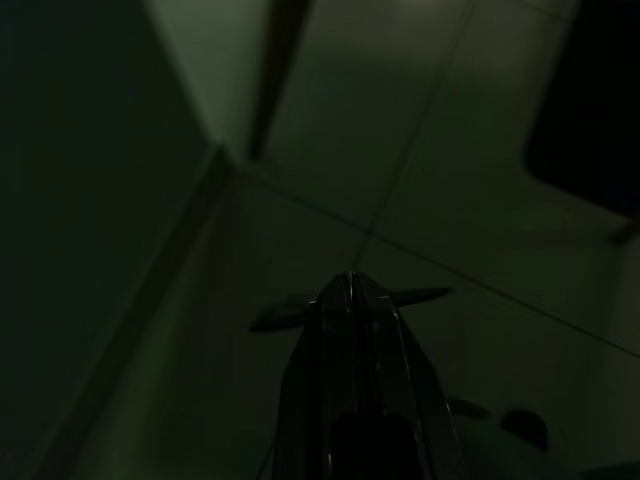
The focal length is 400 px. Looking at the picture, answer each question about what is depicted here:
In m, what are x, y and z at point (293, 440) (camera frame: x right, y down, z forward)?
(-0.005, 0.033, 0.064)

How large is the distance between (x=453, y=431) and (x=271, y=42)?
473 mm

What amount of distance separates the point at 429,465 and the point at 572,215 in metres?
0.875

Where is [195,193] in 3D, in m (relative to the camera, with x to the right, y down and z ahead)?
(-0.202, -0.074, 0.633)

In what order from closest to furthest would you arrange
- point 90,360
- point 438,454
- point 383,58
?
point 438,454 → point 90,360 → point 383,58

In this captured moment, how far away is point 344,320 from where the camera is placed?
0.086 meters

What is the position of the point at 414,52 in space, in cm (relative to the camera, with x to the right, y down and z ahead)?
(20.3, -40.8, 85.6)

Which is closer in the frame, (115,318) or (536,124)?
(115,318)

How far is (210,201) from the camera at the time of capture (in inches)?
27.48

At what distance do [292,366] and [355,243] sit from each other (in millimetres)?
648

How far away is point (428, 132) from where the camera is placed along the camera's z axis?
0.806 m

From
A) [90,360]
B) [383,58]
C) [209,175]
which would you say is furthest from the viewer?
[383,58]

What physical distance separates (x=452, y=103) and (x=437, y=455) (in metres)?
0.866

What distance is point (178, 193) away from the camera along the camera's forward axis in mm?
589

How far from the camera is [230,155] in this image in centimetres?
74.0

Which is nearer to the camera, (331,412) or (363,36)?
(331,412)

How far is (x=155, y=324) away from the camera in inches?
24.97

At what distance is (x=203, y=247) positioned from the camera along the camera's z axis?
0.699 meters

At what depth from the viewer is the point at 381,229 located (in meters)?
0.731

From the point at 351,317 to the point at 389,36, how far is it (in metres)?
0.920

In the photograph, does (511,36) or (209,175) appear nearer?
(209,175)

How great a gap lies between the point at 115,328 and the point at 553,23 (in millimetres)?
1069

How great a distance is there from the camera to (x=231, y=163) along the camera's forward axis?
75.2cm
